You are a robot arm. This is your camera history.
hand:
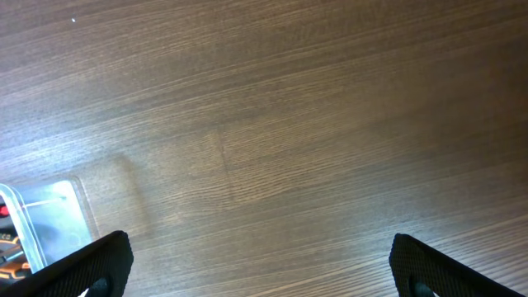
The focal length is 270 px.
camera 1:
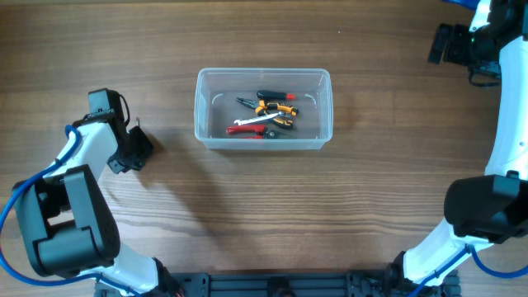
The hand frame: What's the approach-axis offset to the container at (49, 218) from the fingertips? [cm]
19.8 cm
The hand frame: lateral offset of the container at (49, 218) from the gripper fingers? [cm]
27.3 cm left
